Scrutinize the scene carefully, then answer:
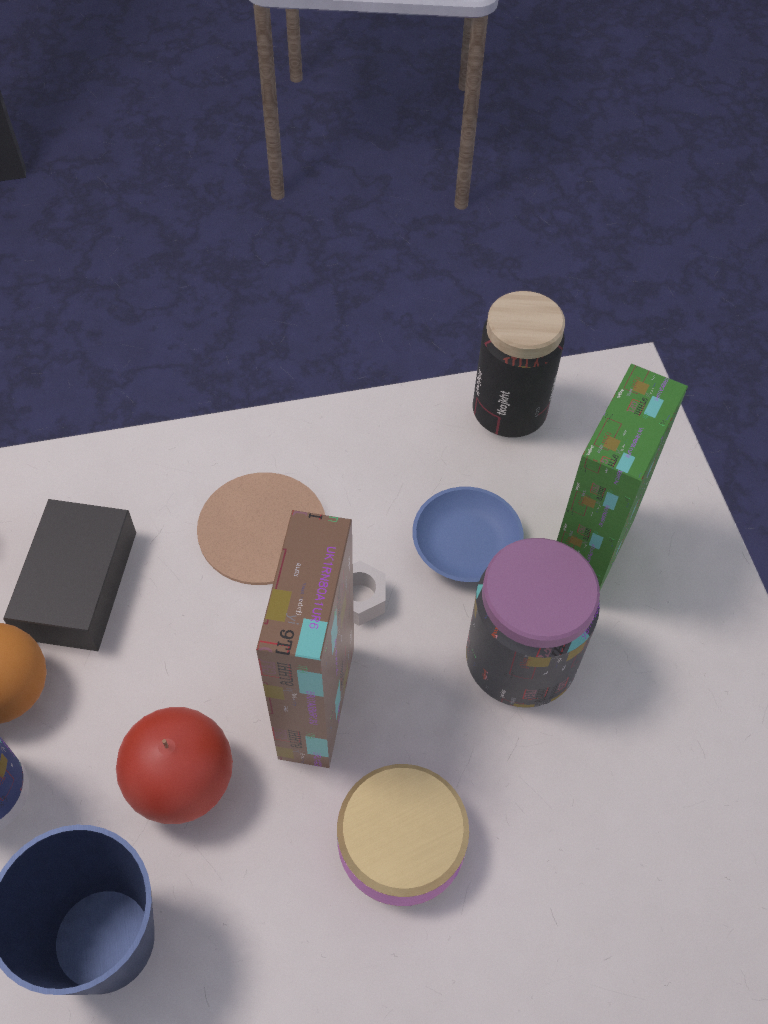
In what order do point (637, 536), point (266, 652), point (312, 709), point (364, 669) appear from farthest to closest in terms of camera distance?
point (637, 536) → point (364, 669) → point (312, 709) → point (266, 652)

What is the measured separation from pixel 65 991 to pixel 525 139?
2120 mm

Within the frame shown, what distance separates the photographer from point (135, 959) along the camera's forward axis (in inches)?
24.35

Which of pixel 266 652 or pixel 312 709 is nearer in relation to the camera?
pixel 266 652

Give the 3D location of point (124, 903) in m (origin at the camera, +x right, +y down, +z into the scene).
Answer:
(-0.166, 0.251, 0.694)

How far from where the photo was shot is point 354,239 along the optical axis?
2183 millimetres

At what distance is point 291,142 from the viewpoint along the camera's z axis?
2.33 metres

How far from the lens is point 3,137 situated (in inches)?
85.30

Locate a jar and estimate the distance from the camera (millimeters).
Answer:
(518, 363), 816 millimeters

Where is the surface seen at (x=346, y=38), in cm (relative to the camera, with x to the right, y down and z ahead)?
(-8.7, -110.4, 252.9)

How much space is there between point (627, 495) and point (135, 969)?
41.6cm

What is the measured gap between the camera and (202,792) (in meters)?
0.69

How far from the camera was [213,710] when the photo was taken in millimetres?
769

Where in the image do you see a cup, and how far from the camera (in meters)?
(75,913), 0.691 meters

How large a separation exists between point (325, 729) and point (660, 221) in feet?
5.94

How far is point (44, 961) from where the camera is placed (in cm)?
65.2

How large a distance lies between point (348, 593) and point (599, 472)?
0.578ft

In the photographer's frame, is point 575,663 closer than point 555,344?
Yes

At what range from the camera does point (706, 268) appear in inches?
84.90
